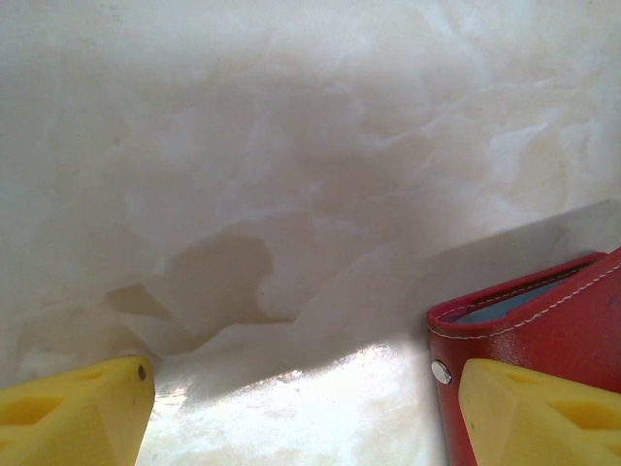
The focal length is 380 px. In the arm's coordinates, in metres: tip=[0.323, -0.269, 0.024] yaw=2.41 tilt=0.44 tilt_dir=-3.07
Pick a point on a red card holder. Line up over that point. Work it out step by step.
Red card holder: at (564, 334)
Going straight down, the gripper lands at: (294, 356)
Offset right in the image ≈ 0.068 m
Offset up in the image ≈ 0.007 m
Image right, in the arm's axes = (cos(yaw), sin(yaw)) = (cos(2.41), sin(2.41)) = (-0.744, 0.668)
Image up, in the arm's axes = (-sin(yaw), cos(yaw)) = (-0.668, -0.744)
Move = offset right × image right + offset up × image up = 0.068 × (-0.744, 0.668) + 0.007 × (-0.668, -0.744) = (-0.055, 0.040) m
Goal = tip + move = (0.323, -0.269) + (-0.055, 0.040) = (0.268, -0.229) m
Length of the move = √((-0.055)² + 0.040²) = 0.068 m
Lined up before the move (within 0.02 m)? 0.068 ≥ 0.02, so no
